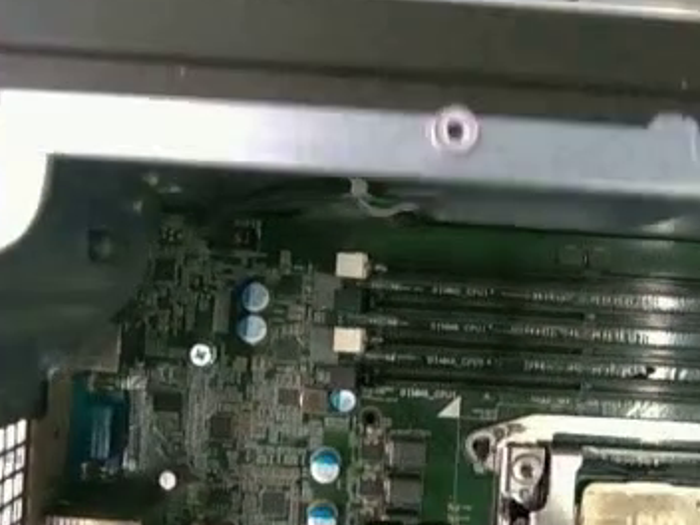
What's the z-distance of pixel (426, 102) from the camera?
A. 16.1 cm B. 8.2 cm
B. 8.2 cm
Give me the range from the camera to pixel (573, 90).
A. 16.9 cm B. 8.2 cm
B. 8.2 cm
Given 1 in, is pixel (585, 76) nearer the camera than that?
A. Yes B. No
B. No
